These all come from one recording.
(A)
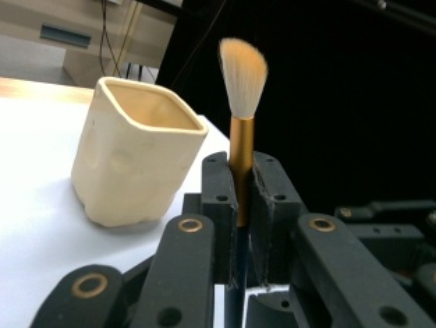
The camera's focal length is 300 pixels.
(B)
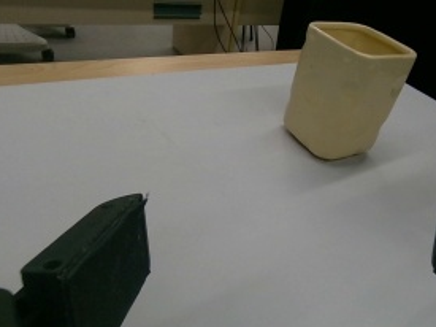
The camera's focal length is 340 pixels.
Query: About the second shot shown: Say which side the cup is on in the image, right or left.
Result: Right.
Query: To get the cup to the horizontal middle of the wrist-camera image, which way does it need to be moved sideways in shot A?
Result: Right.
